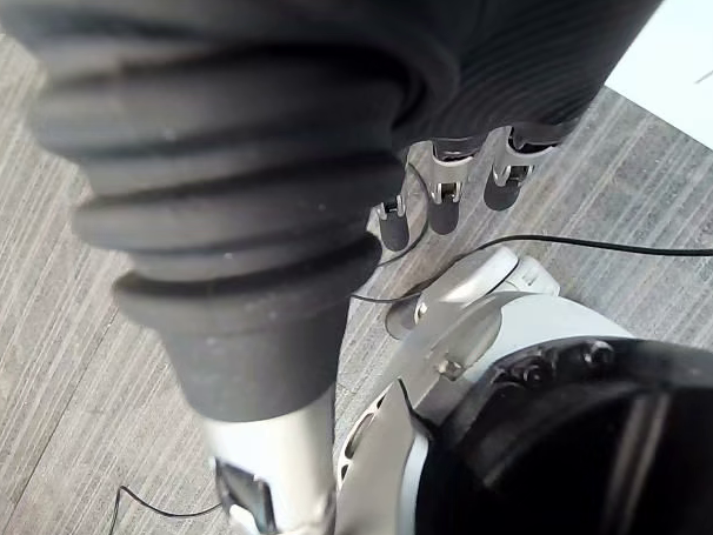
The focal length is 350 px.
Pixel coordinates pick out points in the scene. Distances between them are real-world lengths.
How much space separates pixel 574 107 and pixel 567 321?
0.315ft

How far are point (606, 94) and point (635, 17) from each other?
2.005ft

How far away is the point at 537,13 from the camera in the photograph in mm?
72

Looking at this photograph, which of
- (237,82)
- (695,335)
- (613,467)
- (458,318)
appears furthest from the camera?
(695,335)

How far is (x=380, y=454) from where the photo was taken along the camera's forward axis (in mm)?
120

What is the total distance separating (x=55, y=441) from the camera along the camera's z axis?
2.346ft

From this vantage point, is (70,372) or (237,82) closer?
(237,82)

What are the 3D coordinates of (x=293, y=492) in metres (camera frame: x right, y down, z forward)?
(-0.014, 0.050, 0.077)

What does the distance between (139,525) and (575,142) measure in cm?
113.3

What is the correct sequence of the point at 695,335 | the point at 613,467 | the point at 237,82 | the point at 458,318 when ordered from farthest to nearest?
the point at 695,335
the point at 458,318
the point at 613,467
the point at 237,82

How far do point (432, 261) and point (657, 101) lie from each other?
411 mm

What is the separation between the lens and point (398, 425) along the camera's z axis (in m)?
0.128

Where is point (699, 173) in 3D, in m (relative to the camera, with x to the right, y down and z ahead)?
(0.548, -0.150, 0.581)

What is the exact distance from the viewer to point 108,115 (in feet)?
0.158

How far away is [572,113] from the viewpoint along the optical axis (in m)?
0.129

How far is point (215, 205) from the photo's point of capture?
0.170ft

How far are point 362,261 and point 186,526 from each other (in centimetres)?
95.0

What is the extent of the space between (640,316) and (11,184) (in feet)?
3.829

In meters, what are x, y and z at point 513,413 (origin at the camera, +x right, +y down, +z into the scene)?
(0.049, 0.045, 0.110)

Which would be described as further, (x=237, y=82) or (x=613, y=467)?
(x=613, y=467)

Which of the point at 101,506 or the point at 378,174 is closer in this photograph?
the point at 378,174

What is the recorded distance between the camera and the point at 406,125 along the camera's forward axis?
0.077 m

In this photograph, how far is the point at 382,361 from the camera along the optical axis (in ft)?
2.111
